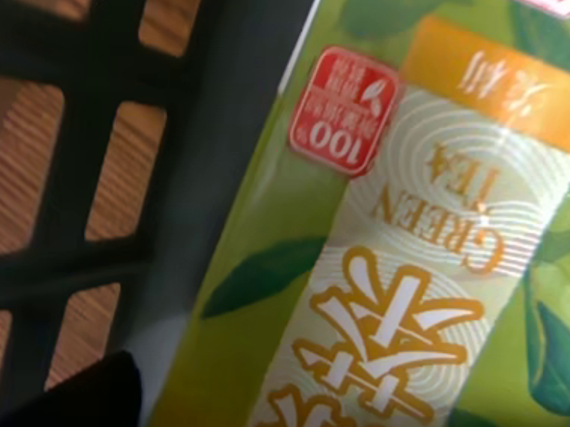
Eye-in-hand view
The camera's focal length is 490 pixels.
Give me the range from the camera to pixel x=30, y=406. Tell me briefly.
Answer:
Maybe 7.6 cm.
From the camera's viewpoint, is pixel x=155, y=84 closer in than pixel x=427, y=29?
Answer:
No
Tell me: pixel x=203, y=26 or pixel x=450, y=403, which is nearer the camera? Tell me briefly.
Answer:
That's pixel x=450, y=403.
